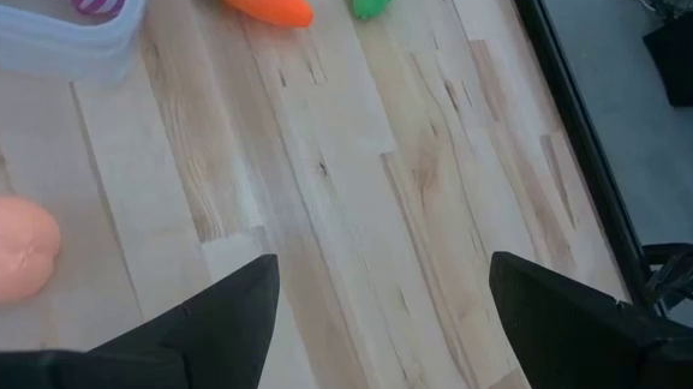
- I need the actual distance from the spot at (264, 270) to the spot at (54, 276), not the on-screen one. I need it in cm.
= 19.8
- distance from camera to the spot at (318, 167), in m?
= 0.303
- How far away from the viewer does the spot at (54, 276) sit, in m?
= 0.220
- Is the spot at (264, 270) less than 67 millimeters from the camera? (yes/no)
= no
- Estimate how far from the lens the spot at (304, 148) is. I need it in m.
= 0.302
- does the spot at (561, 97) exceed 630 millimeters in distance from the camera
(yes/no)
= no
